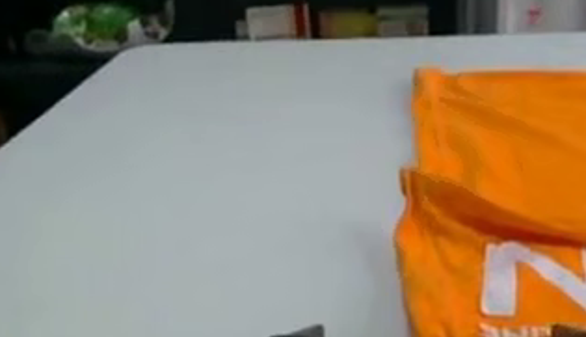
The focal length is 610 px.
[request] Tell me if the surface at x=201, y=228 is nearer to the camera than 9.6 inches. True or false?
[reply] False
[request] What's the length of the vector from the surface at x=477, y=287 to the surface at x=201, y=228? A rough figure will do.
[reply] 6 inches
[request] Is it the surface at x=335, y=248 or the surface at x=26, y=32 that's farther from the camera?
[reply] The surface at x=26, y=32
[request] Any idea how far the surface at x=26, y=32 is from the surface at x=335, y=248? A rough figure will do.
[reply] 71 inches
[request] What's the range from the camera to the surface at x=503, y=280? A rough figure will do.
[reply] 10 inches
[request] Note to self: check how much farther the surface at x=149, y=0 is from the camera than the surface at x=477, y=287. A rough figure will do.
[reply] 66 inches
